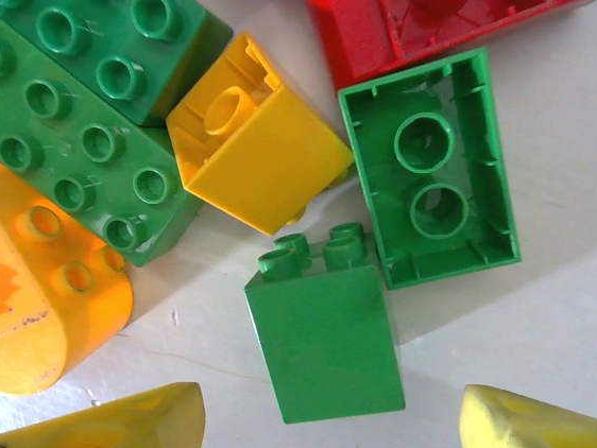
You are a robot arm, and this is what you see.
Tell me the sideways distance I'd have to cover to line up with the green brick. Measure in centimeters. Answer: Left: 0.2 cm
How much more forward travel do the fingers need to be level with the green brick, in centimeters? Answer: Approx. 1.0 cm
